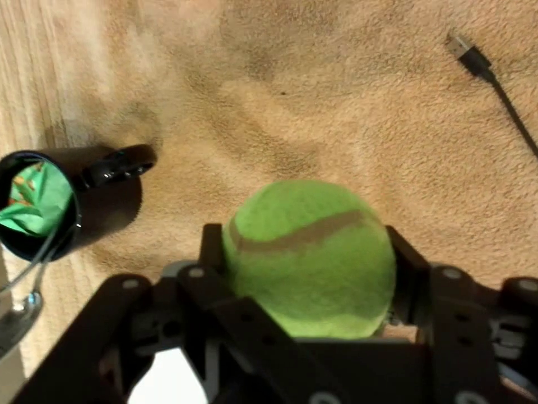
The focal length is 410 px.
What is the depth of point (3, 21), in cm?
38.4
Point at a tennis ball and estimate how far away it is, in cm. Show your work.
Location: (310, 260)
Endpoints: (225, 259), (394, 259)
Span in the image = 394 - 225 = 169 px
True span ≈ 5.7 cm
Distance from the camera = focal length * true span / span in the image = 410 * 5.7 / 169 = 13.8 cm
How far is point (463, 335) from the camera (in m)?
0.089
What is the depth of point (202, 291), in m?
0.112
